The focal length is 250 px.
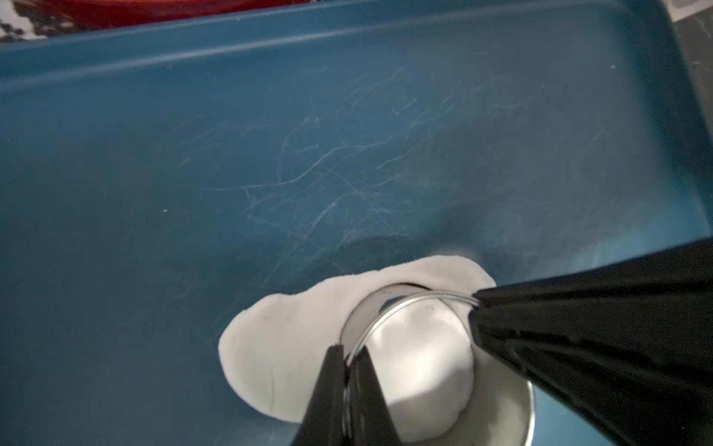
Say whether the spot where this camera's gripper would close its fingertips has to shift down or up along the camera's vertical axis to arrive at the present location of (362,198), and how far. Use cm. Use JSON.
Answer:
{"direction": "up", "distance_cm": 6.1}

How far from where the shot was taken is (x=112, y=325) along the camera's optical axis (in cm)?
12.6

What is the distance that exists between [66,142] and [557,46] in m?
0.30

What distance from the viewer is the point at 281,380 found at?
0.425 feet

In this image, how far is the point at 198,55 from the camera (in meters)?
0.14

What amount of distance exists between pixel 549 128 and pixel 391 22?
0.405 feet

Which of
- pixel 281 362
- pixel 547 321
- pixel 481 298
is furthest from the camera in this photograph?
pixel 281 362

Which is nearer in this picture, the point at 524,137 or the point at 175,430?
the point at 175,430

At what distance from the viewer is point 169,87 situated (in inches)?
5.41

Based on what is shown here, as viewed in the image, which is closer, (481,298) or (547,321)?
(547,321)

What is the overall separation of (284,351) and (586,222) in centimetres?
20.1

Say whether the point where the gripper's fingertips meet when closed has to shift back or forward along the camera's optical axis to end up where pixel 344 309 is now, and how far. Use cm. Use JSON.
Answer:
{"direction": "forward", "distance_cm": 3.8}

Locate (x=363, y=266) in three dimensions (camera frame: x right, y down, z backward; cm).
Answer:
(0.8, 2.6, -14.3)

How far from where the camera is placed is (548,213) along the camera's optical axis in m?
0.16

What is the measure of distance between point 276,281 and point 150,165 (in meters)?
0.09

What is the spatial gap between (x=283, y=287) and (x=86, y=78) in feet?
0.48

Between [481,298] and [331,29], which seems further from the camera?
[331,29]

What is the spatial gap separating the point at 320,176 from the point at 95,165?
0.12m

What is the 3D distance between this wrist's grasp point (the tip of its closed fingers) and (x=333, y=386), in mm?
27

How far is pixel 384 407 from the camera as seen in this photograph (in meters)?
0.07

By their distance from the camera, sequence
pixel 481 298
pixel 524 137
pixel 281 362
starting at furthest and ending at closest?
pixel 524 137 → pixel 281 362 → pixel 481 298

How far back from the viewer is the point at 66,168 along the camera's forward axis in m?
0.13

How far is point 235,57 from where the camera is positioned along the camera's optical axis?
5.64 inches

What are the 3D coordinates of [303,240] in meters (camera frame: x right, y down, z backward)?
(-0.026, 0.012, -0.141)

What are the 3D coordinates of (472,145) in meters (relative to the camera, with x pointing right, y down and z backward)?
(0.079, -0.043, -0.158)

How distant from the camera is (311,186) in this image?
14.4 centimetres

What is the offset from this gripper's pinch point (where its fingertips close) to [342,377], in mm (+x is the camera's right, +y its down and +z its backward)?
(-2, -6, 21)
